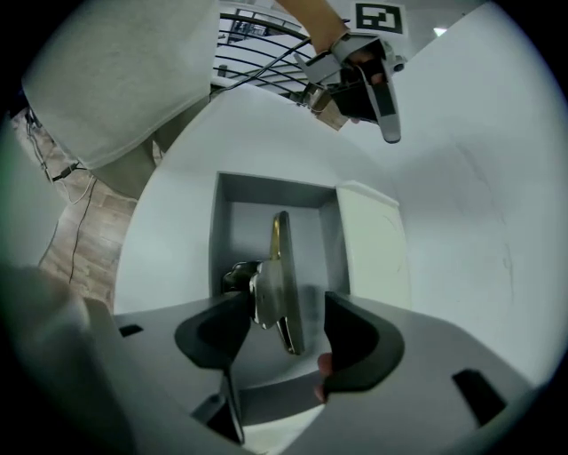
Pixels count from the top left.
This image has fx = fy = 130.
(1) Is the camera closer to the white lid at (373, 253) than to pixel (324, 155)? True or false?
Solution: True
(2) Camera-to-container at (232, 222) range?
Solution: Approximately 153 millimeters
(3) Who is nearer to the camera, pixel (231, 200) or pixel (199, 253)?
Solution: Pixel (199, 253)
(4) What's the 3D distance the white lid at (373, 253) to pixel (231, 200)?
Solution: Approximately 182 millimeters
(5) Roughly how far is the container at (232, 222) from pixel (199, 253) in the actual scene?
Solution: Approximately 53 millimeters
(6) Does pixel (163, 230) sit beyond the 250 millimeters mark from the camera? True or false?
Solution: False
